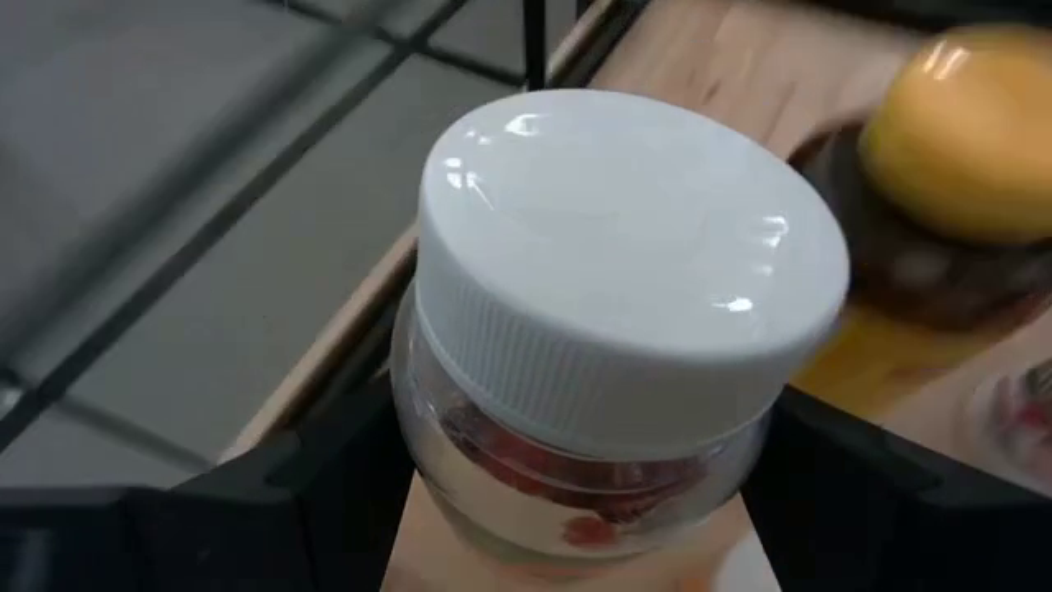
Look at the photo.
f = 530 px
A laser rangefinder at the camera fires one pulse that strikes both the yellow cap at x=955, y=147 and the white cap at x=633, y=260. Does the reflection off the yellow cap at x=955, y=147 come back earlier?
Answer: no
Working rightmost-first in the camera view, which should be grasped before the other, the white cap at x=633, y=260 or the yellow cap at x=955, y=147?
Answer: the yellow cap
